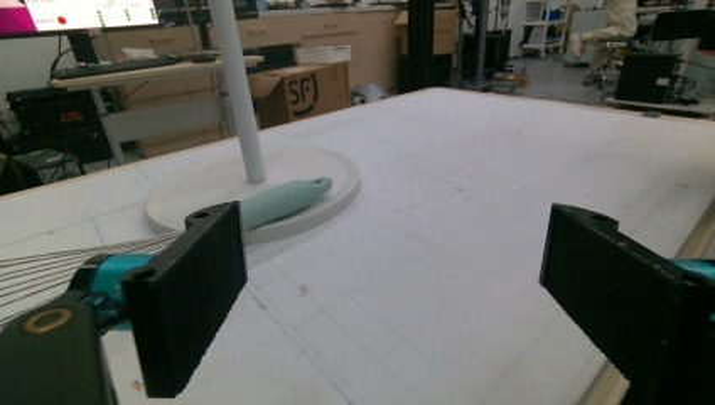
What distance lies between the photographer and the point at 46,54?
7.198 feet

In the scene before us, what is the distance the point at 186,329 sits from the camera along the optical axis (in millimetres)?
69

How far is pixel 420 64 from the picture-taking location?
154.8cm

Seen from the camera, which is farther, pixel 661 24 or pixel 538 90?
pixel 538 90

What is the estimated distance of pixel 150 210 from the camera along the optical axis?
33.2 cm

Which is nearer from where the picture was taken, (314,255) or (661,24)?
(314,255)

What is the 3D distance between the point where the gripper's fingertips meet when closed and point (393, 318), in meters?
0.12

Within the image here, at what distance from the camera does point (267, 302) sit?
230 millimetres

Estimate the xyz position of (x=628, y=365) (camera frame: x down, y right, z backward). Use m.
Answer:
(0.032, 0.052, -0.070)

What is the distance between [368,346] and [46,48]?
9.560ft

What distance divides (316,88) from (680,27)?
1848mm

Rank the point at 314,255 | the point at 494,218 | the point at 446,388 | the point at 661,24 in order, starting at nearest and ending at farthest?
the point at 446,388 < the point at 314,255 < the point at 494,218 < the point at 661,24

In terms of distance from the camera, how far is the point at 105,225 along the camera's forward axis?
33.2 cm

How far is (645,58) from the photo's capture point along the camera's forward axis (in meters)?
2.67

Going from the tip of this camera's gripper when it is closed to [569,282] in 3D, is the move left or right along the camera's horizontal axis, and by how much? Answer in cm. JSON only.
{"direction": "right", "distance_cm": 4.2}

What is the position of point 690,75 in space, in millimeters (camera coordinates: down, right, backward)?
(-930, 2423, -2651)

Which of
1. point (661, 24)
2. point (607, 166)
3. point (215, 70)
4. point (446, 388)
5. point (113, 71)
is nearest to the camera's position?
point (446, 388)

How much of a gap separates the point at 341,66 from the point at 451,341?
213.2 cm

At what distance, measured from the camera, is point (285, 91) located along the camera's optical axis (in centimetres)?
188.0

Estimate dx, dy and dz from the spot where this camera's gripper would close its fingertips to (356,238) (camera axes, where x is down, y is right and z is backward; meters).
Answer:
(0.021, -0.011, -0.175)

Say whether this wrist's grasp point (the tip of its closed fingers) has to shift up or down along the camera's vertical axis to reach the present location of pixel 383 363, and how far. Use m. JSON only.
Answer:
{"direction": "down", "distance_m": 0.075}

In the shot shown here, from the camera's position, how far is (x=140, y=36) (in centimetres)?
220.6

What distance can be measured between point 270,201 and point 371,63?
10.873 feet

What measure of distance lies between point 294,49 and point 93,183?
2.69 m

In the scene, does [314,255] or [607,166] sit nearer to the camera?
[314,255]

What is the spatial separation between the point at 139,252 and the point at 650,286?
317 mm

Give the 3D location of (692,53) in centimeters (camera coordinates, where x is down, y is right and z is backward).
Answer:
(-106.7, 238.5, -259.8)
